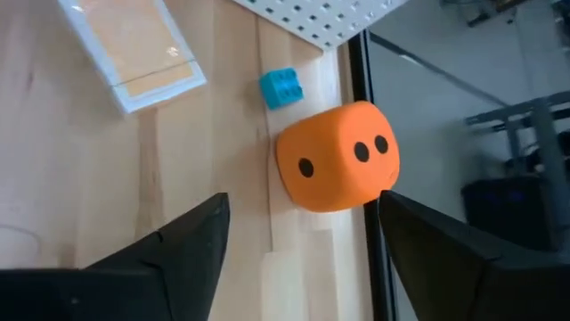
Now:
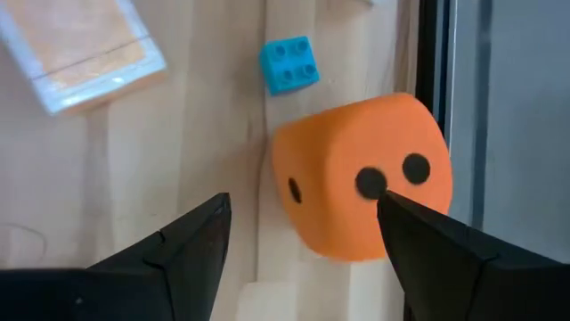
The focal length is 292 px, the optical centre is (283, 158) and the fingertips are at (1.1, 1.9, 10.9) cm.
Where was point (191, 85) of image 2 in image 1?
[215, 99]
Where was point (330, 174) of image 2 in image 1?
[339, 146]
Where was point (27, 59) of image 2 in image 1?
[109, 70]
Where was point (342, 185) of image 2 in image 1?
[346, 153]
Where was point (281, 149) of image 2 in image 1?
[291, 141]
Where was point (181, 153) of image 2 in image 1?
[212, 150]
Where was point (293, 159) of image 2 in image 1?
[304, 143]
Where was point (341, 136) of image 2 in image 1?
[342, 123]
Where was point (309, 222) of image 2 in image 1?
[321, 187]
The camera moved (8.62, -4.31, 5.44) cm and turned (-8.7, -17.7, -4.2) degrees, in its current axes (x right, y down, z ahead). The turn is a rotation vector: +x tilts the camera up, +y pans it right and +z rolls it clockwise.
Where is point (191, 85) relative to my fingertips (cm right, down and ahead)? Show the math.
Match in image 1: (215, 99)
Lens distortion: small
With the camera's turn undone = (215, 99) rotated by (8.7, 17.7, 4.2) degrees = (312, 51)
Disparity in x = 312 - 191 = 121 px
Pixels from centre = 312 - 283 = 29 px
Depth = (focal length × move right - pixels from centre × move ahead) / disparity = (292 × 8.62 - 29 × 5.44) / 121 = (2517.04 - 157.76) / 121 = 2359.28 / 121 = 19.5 cm
Right of the camera = (x - centre x) × depth / focal length = (191 - 283) × 19.5 / 292 = -6.1 cm
Down from the camera = (y - centre y) × depth / focal length = (85 - 158) × 19.5 / 292 = -4.9 cm
Offset = (right, down, depth) - fingertips = (-6.1, -4.9, 19.5) - (1.1, 1.9, 10.9) = (-7.2, -6.8, 8.6) cm
Between the fingers? no
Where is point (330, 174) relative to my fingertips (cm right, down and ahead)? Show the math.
Match in image 1: (339, 146)
Lens distortion: small
With the camera's turn undone = (339, 146) rotated by (8.7, 17.7, 4.2) degrees = (447, 105)
Disparity in x = 447 - 330 = 117 px
Pixels from centre = 447 - 283 = 164 px
Depth = (focal length × move right - pixels from centre × move ahead) / disparity = (292 × 8.62 - 164 × 5.44) / 117 = (2517.04 - 892.16) / 117 = 1624.88 / 117 = 13.9 cm
Right of the camera = (x - centre x) × depth / focal length = (330 - 283) × 13.9 / 292 = 2.2 cm
Down from the camera = (y - centre y) × depth / focal length = (174 - 158) × 13.9 / 292 = 0.8 cm
Offset = (right, down, depth) - fingertips = (2.2, 0.8, 13.9) - (1.1, 1.9, 10.9) = (1.1, -1.1, 3.0) cm
Between the fingers? no
